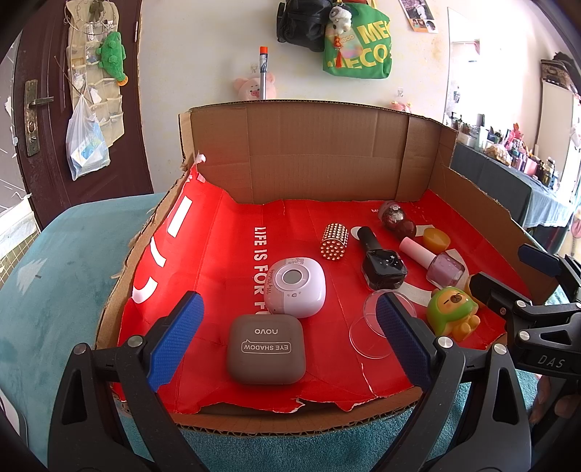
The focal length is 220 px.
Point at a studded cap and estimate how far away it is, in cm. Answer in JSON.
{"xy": [334, 241], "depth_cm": 20.2}
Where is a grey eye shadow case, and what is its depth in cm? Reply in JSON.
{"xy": [265, 349], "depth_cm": 12.1}
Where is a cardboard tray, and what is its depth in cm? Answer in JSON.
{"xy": [312, 160], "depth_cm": 27.4}
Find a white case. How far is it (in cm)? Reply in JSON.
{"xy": [295, 287], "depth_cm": 15.3}
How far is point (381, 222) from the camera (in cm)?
27.3
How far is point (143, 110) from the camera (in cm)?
91.5
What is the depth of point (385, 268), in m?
0.175
